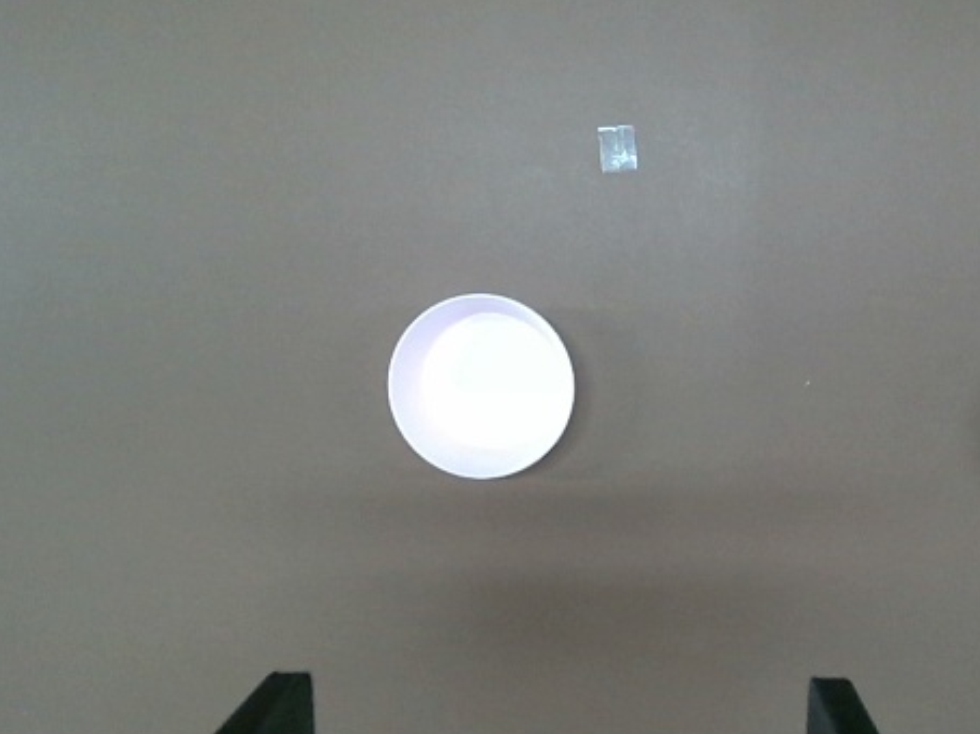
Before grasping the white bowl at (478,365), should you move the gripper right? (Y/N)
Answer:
N
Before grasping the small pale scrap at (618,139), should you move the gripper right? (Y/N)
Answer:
Y
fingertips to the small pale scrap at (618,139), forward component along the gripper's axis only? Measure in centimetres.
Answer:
40 centimetres
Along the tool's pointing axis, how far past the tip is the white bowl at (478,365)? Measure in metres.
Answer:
0.40 metres
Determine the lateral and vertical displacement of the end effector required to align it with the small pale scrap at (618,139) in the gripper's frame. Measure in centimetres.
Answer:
right by 1 centimetre; up by 18 centimetres
